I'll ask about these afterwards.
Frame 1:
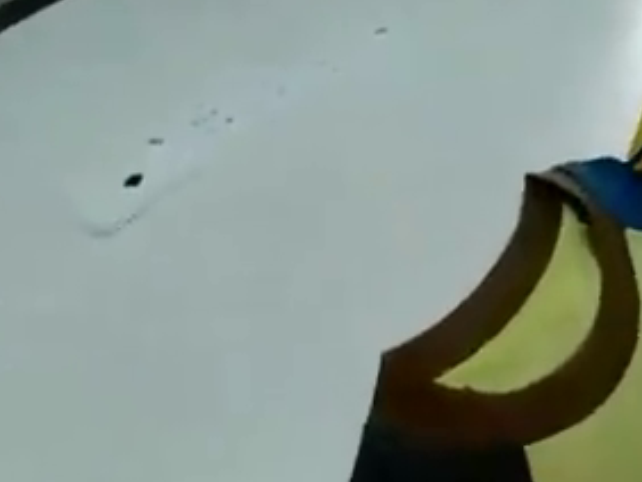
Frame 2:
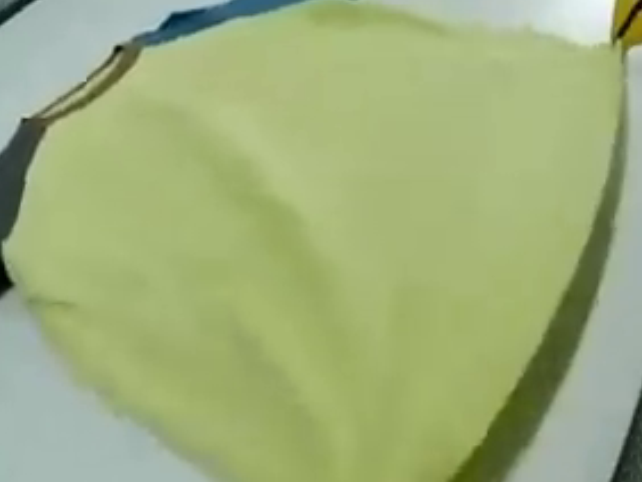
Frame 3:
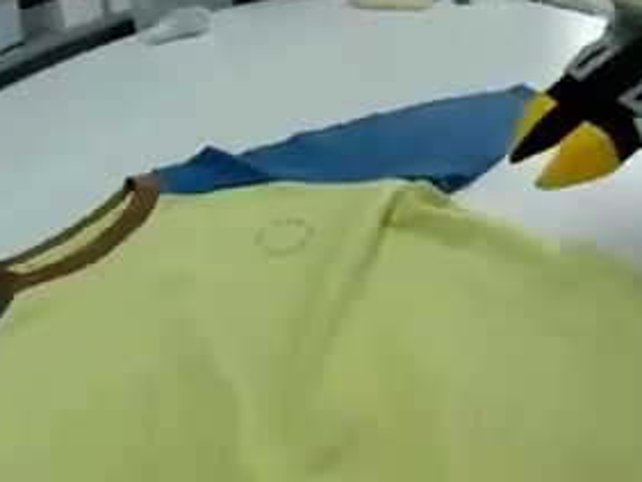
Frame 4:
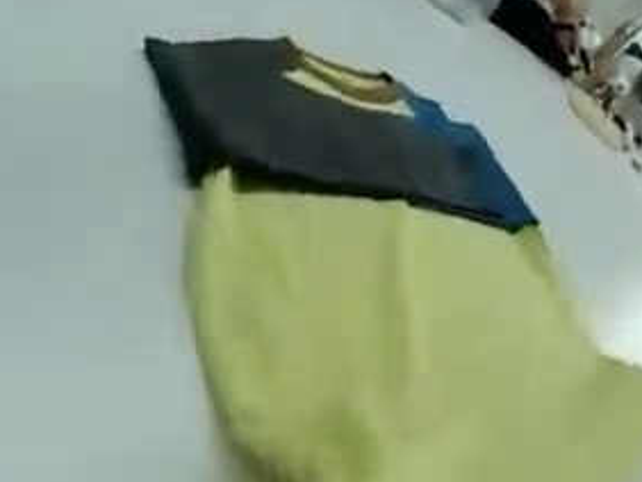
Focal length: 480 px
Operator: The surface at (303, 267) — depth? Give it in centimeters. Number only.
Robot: 26.2
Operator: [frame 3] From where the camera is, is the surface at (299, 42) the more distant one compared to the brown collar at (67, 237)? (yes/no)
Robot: Yes
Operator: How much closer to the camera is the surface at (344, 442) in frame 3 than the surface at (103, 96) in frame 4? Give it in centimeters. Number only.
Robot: 10.7
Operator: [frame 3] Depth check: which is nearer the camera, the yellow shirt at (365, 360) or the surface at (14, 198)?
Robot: yellow shirt at (365, 360)
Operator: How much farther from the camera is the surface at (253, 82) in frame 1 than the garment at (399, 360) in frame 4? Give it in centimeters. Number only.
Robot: 4.4
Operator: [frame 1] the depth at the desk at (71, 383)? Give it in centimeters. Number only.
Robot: 15.6
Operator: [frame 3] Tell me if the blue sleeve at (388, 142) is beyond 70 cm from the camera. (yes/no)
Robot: No
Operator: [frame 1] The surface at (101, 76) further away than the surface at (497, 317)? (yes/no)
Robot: Yes
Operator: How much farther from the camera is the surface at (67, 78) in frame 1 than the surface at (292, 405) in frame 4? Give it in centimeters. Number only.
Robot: 15.2
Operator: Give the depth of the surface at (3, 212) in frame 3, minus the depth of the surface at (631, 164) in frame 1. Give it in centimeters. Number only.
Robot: 11.7
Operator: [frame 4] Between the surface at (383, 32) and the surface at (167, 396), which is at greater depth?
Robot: surface at (383, 32)
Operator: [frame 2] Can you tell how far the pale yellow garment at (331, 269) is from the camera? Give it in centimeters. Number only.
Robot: 19.7
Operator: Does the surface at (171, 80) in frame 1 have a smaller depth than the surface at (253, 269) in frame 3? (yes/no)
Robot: No
